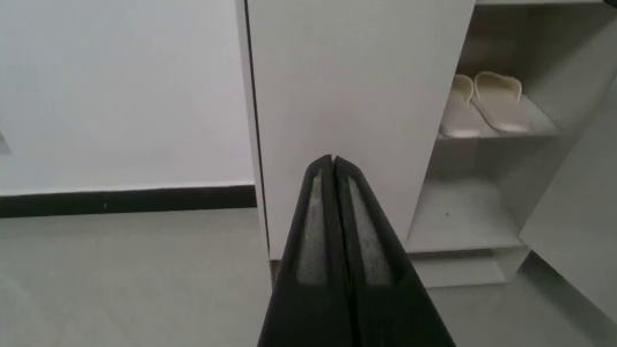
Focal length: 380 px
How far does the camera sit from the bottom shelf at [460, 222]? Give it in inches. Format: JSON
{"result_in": 29.6}
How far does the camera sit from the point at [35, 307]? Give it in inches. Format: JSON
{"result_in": 29.5}
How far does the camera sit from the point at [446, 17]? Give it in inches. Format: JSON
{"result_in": 16.5}
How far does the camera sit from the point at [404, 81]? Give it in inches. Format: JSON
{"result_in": 18.3}
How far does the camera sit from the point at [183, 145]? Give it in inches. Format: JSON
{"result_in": 32.4}
